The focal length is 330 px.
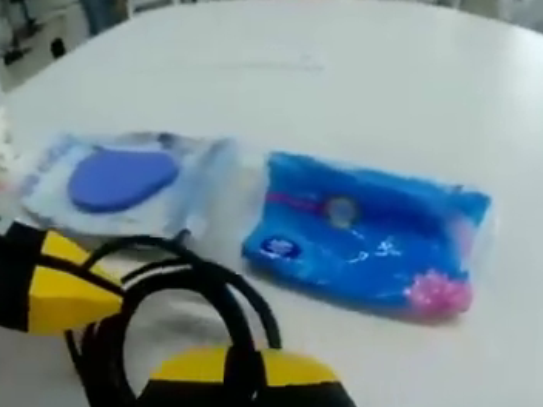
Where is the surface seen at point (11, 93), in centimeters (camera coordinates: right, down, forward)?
(-63.0, -27.8, 58.3)

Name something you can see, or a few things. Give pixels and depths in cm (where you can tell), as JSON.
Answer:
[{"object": "blue packet", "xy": [367, 247], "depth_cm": 17.6}, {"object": "black cable", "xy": [145, 306]}]

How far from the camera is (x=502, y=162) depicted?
0.237m

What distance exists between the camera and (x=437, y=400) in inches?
4.79

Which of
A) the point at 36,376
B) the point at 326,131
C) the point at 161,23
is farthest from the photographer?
the point at 161,23

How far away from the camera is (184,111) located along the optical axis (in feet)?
1.120

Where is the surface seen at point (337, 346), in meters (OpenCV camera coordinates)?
(0.034, 0.071, 0.151)

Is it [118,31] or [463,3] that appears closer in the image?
[118,31]

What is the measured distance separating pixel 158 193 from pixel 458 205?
0.203 metres

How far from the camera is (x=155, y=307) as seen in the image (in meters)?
0.173

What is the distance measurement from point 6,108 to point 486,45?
0.981 meters

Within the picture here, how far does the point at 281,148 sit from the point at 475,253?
172mm

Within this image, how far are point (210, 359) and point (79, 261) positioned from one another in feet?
0.315

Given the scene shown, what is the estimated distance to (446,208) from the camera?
0.542 feet

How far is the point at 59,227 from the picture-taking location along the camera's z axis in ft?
0.705

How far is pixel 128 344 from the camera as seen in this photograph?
0.156 metres

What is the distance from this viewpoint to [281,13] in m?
0.668

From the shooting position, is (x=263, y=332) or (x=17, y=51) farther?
(x=17, y=51)
